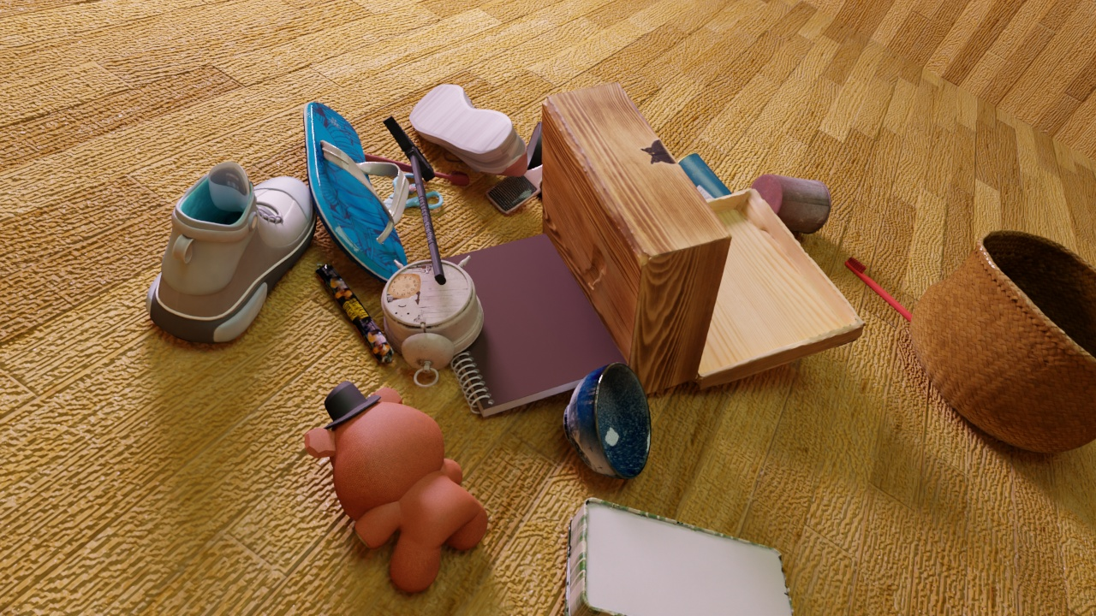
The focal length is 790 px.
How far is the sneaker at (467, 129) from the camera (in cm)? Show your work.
Opposite edges: (418, 101), (526, 169)
Physical size parallel to the image plane ≈ 17.8 cm
Size in the image = √((526 - 418)² + (169 - 101)²) = 128 px
Distance from the camera = focal length × physical size / size in the image = 790 × 17.8 / 128 = 109.9 cm
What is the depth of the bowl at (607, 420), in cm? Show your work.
Opposite edges: (617, 362), (617, 478)
Physical size parallel to the image plane ≈ 11.5 cm
Size in the image = 478 - 362 = 116 px
Distance from the camera = focal length × physical size / size in the image = 790 × 11.5 / 116 = 78.3 cm
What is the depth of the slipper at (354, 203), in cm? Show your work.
Opposite edges: (309, 103), (387, 280)
Physical size parallel to the image plane ≈ 22.3 cm
Size in the image = √((387 - 309)² + (280 - 103)²) = 193 px
Distance from the camera = focal length × physical size / size in the image = 790 × 22.3 / 193 = 91.3 cm
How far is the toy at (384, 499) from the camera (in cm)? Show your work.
Opposite edges: (326, 396), (435, 578)
Physical size parallel to the image plane ≈ 17.4 cm
Size in the image = √((435 - 326)² + (578 - 396)²) = 212 px
Distance from the camera = focal length × physical size / size in the image = 790 × 17.4 / 212 = 64.8 cm
